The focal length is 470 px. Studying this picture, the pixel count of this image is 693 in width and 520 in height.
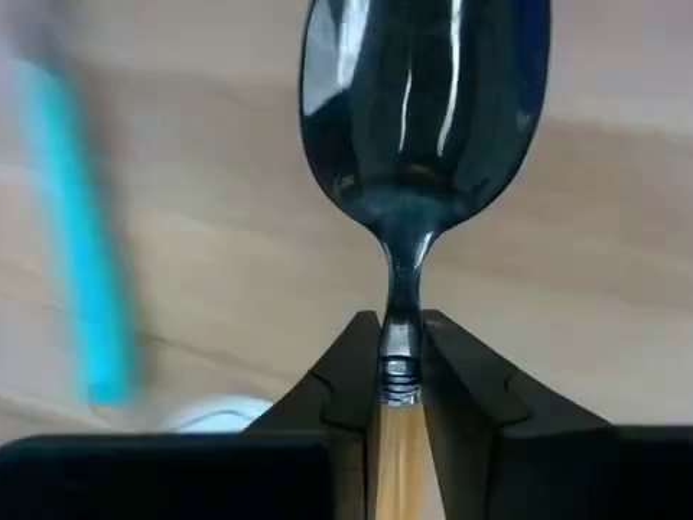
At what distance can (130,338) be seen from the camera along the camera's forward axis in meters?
0.174

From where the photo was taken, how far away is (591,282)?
0.408ft

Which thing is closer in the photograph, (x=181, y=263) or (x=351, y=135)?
(x=351, y=135)

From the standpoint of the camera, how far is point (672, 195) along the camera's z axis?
4.48 inches

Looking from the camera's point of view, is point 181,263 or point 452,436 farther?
point 181,263

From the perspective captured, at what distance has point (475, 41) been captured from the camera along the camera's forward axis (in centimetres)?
8.5

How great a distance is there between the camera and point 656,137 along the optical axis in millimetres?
112

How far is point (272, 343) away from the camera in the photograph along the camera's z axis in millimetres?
159

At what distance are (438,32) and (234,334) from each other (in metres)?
0.116

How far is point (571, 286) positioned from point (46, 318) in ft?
0.616

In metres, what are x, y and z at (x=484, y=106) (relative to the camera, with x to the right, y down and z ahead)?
(0.026, -0.029, 0.087)

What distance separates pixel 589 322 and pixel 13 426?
23.2cm

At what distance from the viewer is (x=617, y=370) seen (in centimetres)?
12.8

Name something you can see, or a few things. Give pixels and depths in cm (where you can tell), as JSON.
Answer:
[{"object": "wooden handle", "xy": [397, 448]}, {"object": "metal bowl", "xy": [423, 101], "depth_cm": 8.8}]

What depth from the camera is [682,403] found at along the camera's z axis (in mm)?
125

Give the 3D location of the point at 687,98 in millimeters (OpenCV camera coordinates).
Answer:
(81, -38, 108)

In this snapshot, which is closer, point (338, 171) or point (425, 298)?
point (338, 171)

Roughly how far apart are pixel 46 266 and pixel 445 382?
0.162 meters
